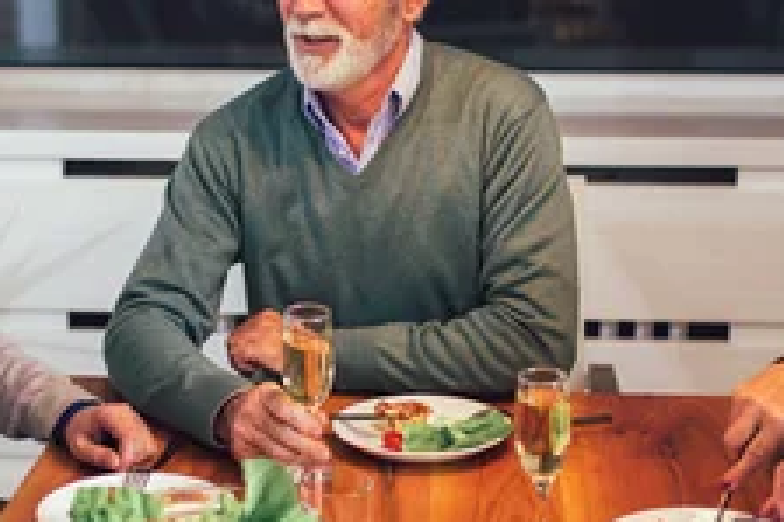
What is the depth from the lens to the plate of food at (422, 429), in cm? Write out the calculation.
Opposite edges: (331, 429), (513, 429)
Actual span across the line of sight ≈ 21.4 cm
Span in pixels = 513 - 331 = 182 px
Focal length ≈ 2110 px
Depth = focal length * actual span / span in pixels = 2110 * 21.4 / 182 = 248.1 cm
